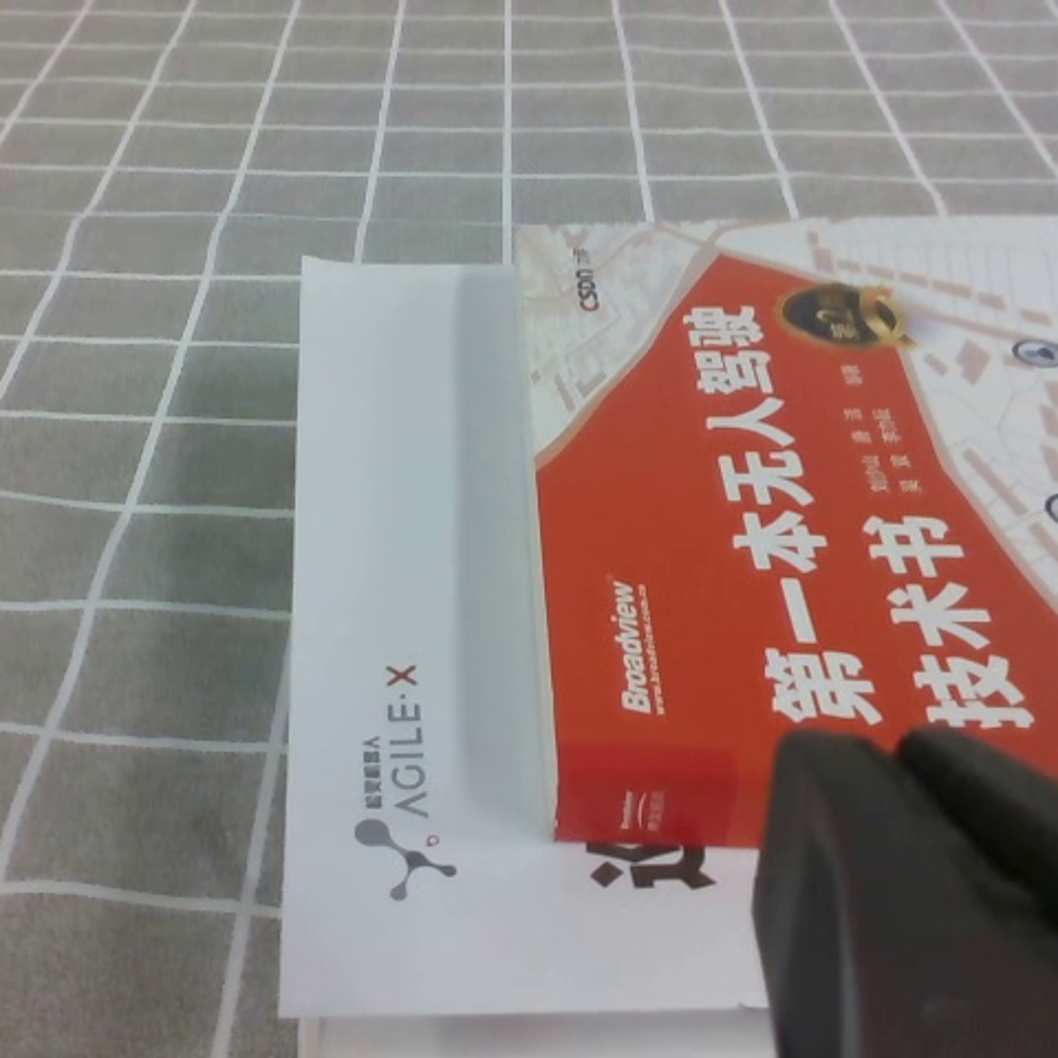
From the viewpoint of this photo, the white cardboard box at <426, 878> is 7.9 in away.
